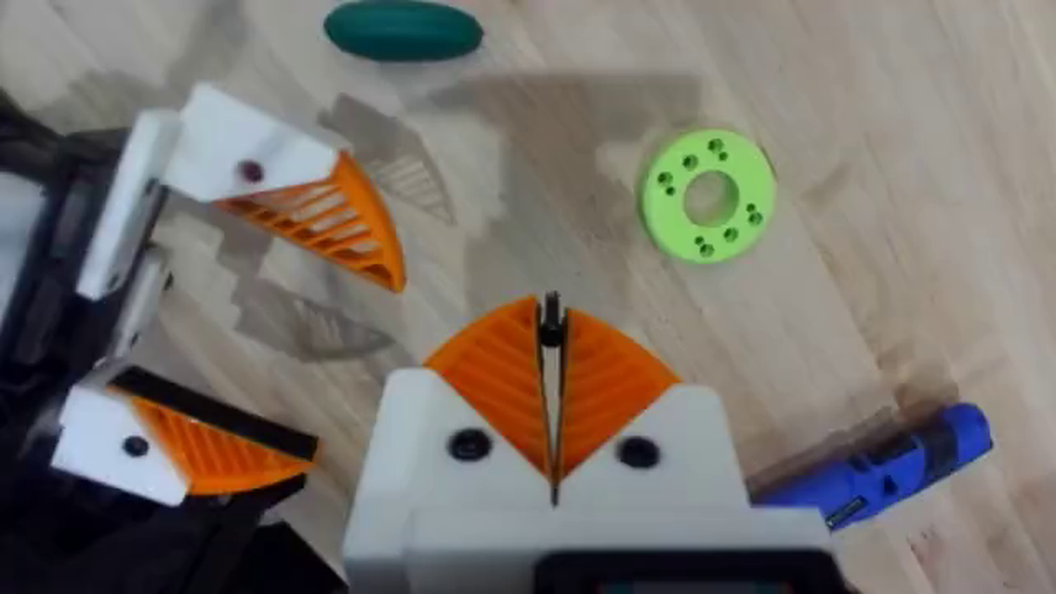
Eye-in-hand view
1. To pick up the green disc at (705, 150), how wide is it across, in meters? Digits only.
0.090
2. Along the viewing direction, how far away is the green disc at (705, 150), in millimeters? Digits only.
387
